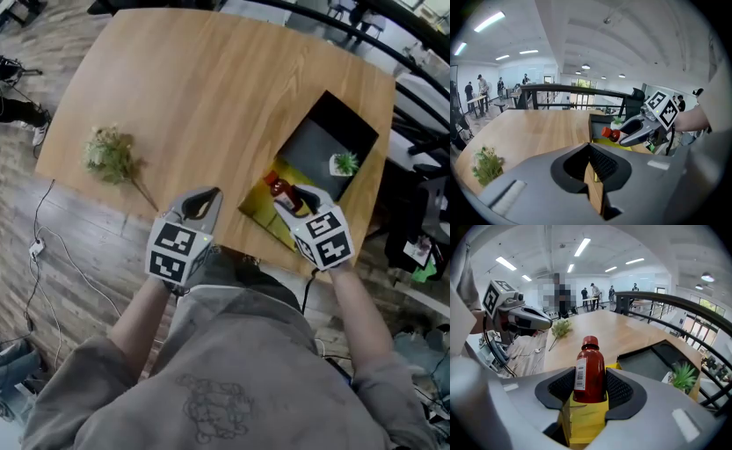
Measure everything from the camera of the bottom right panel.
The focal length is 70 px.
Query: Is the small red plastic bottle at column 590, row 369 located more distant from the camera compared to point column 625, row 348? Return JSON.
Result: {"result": false}
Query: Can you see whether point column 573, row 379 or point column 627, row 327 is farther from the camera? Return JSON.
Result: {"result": "point column 627, row 327"}
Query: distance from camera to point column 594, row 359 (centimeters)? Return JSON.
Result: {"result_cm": 9.7}
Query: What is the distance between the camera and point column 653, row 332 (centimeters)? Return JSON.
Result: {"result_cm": 40.9}
